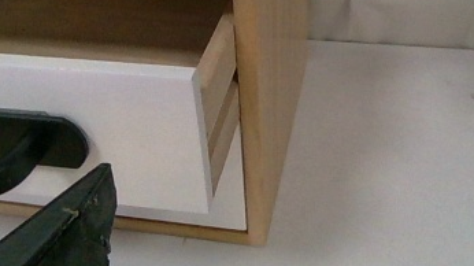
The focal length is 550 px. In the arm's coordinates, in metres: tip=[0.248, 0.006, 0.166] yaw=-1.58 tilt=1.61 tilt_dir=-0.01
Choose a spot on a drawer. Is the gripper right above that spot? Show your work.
Drawer: pixel (134, 117)
Going straight down, the gripper lands: below the image
Offset right in the image ~ -0.074 m
Offset up in the image ~ 0.117 m
Image right, in the arm's axes = (cos(yaw), sin(yaw)) = (cos(-1.58), sin(-1.58)) = (-0.009, -1.000)
Image up, in the arm's axes = (-sin(yaw), cos(yaw)) = (1.000, -0.009)
Move = offset right * image right + offset up * image up = -0.074 * (-0.009, -1.000) + 0.117 * (1.000, -0.009) = (0.118, 0.073) m
Target = tip + move = (0.248, 0.006) + (0.118, 0.073) = (0.366, 0.079) m
Length of the move = sqrt(0.118**2 + 0.073**2) = 0.139 m
Lined up (within 0.02 m)? 0.139 >= 0.02, so no
